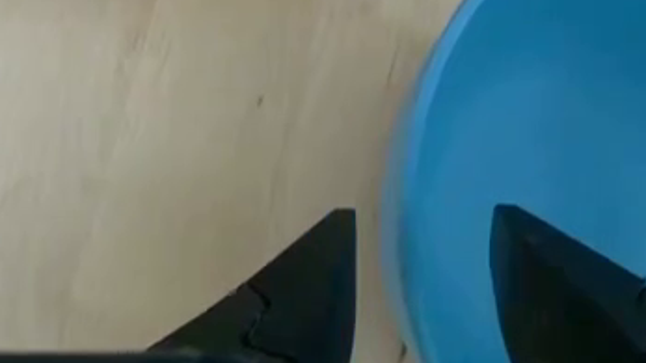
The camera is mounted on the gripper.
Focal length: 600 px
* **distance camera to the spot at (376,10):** 0.192 m.
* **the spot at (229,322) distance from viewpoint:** 0.066 m.
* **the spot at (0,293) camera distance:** 0.165 m.
